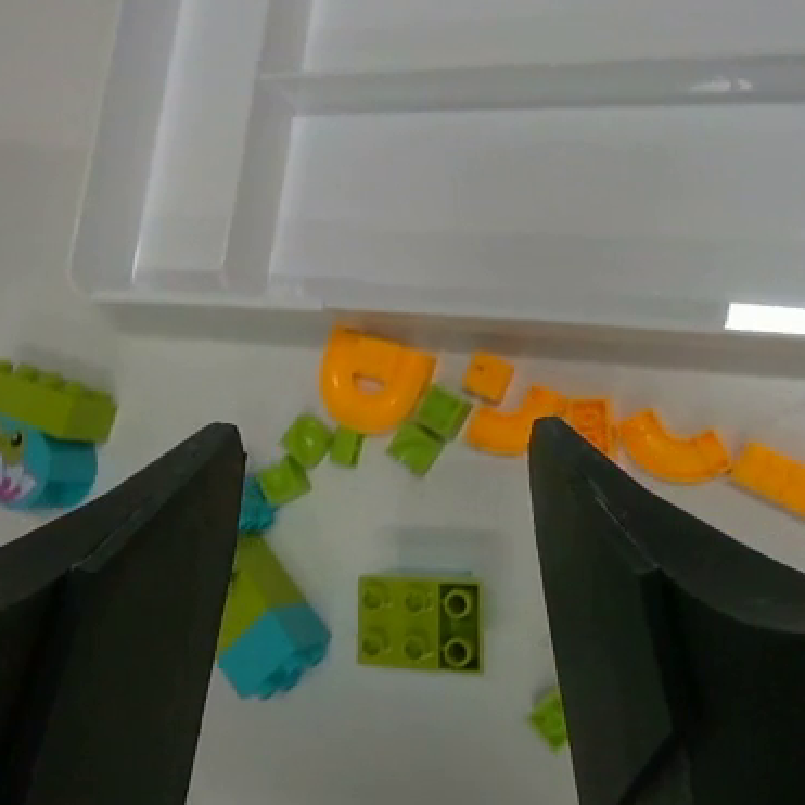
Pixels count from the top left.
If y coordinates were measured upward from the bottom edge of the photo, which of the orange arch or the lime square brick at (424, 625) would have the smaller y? The lime square brick.
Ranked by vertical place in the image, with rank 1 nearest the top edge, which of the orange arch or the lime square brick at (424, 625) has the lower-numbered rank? The orange arch.
